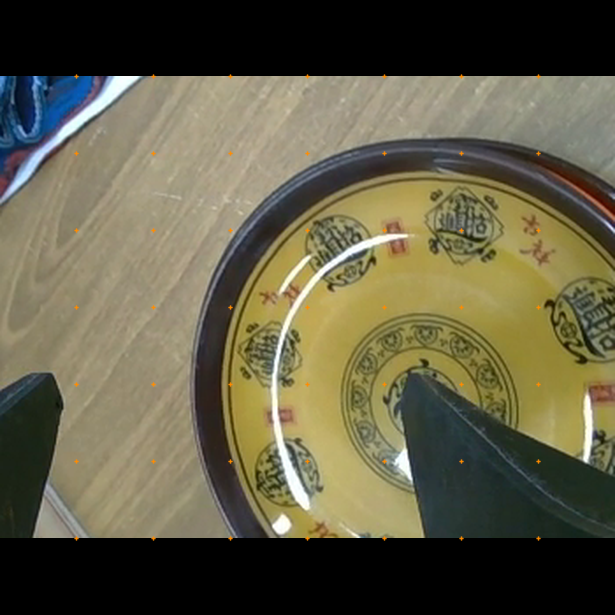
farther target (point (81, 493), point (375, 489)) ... Point (81, 493).
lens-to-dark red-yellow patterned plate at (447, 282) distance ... 20.5 centimetres.
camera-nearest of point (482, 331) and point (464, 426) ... Point (464, 426).
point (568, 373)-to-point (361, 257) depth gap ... 2.9 centimetres.
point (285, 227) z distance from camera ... 22.1 centimetres.
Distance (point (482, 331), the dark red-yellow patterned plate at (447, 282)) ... 1.7 centimetres.
